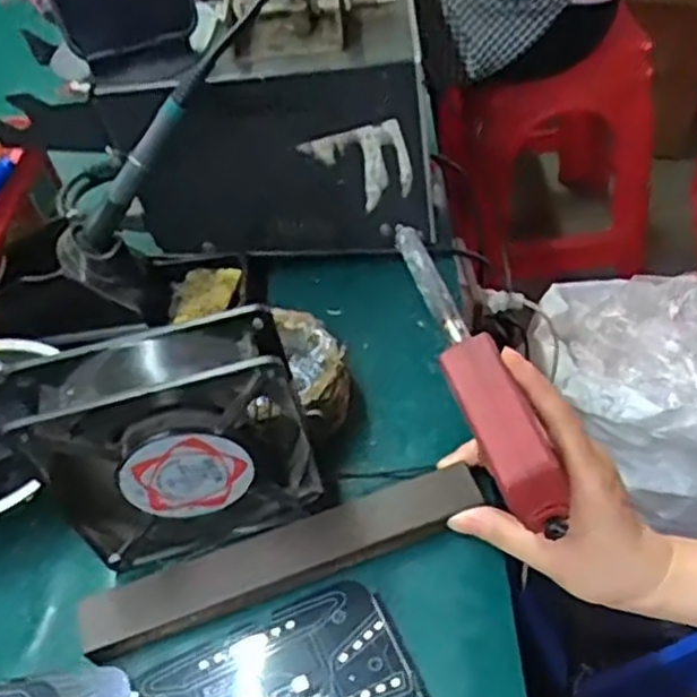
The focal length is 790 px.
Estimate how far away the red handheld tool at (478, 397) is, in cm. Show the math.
Edges: (399, 225), (557, 539)
True size parallel to the image plane ≈ 17.0 cm
Size in the image = sqrt((557 - 399)^2 + (539 - 225)^2) = 352 px
Depth = focal length * true size / size in the image = 790 * 17.0 / 352 = 38.2 cm
